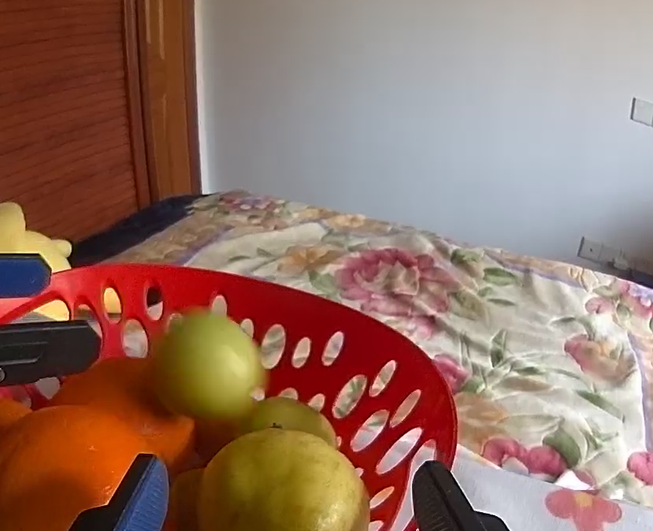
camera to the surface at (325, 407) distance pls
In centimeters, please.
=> 25.5 centimeters.
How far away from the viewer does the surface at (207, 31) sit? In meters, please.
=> Maybe 2.032 meters.
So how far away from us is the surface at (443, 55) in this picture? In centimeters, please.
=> Its depth is about 170.4 centimeters.
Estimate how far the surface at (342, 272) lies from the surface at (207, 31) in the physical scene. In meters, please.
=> Best guess: 1.581 meters.
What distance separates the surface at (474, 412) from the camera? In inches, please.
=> About 27.1 inches.
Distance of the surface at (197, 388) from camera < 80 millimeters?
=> no
